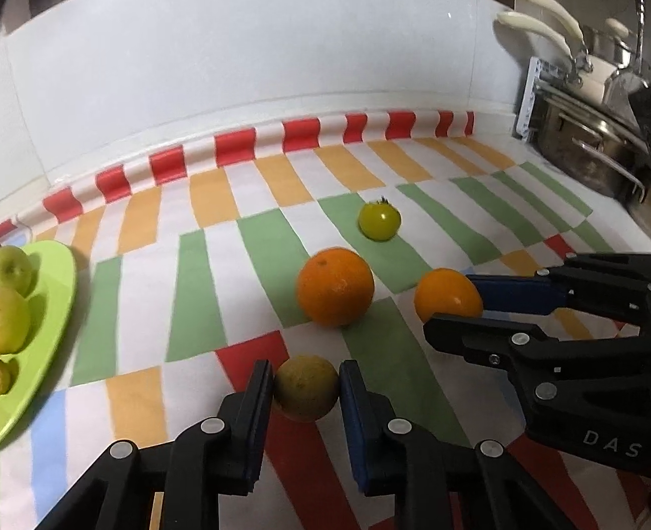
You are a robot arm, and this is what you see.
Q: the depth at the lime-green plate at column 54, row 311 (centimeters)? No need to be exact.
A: Approximately 15 centimeters.
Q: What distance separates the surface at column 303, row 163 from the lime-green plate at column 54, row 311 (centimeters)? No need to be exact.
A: Approximately 27 centimeters.
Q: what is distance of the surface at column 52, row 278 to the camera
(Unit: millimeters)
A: Approximately 175 millimeters.
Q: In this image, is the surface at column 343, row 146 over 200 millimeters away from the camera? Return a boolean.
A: True
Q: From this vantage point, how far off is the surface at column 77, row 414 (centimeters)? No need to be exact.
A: Approximately 11 centimeters.
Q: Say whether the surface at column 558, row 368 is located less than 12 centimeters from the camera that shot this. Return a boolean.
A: True
